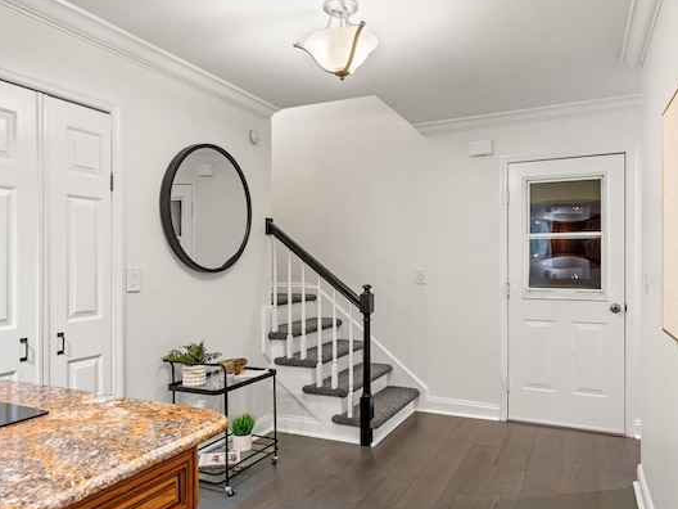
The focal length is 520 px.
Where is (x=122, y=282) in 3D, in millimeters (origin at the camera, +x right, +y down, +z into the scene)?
(-1081, 138, 2606)

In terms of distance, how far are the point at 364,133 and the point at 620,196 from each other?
2.05 meters

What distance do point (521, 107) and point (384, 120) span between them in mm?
1131

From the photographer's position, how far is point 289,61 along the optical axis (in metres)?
2.89

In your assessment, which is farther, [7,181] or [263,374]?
[263,374]

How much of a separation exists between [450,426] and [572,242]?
5.30ft

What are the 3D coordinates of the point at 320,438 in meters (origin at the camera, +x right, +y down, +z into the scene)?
(-0.13, 1.26, 3.53)

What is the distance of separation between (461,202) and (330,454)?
2131 mm

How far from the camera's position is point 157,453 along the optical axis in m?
1.02

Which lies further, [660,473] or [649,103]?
[649,103]

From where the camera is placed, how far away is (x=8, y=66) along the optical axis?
2.11 m

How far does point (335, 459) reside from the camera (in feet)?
10.3

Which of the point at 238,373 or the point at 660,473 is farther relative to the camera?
the point at 238,373

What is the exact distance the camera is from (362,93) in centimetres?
342

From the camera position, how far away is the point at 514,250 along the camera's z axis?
392 centimetres

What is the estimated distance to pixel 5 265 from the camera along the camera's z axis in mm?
2093

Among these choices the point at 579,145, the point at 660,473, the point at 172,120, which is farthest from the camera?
the point at 579,145

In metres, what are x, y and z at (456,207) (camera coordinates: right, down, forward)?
(0.93, -0.37, 4.11)

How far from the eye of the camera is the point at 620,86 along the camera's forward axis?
3.33 metres

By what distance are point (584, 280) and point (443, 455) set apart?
1620mm

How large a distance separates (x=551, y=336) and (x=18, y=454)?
3559 millimetres

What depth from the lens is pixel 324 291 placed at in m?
4.58

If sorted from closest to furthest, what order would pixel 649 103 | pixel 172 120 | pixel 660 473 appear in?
pixel 660 473 → pixel 649 103 → pixel 172 120
